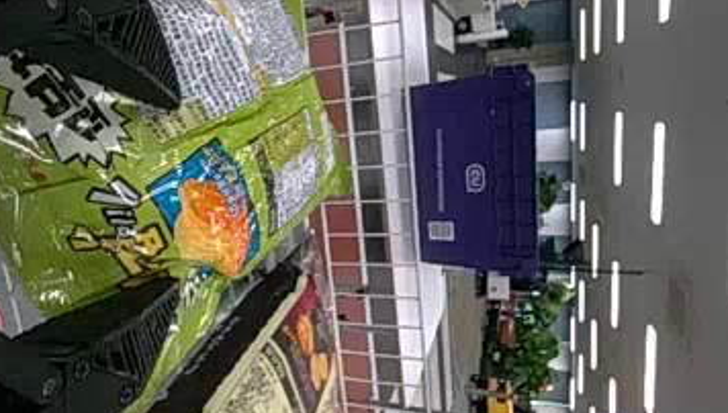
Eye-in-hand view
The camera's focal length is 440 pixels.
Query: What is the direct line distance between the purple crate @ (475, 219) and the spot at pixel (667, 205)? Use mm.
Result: Roughly 5306 mm.
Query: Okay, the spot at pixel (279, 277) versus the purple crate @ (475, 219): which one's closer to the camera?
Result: The spot at pixel (279, 277).
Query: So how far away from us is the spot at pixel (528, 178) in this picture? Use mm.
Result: Roughly 1109 mm.
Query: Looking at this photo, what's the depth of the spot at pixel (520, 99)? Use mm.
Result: Roughly 1067 mm.
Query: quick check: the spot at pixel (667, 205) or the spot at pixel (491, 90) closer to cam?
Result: The spot at pixel (491, 90).
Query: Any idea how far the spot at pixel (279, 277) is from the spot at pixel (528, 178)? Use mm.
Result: Roughly 936 mm.
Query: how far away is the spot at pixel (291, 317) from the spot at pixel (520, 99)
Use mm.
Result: Roughly 957 mm.
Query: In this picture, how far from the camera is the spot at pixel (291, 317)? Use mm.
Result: Roughly 269 mm.
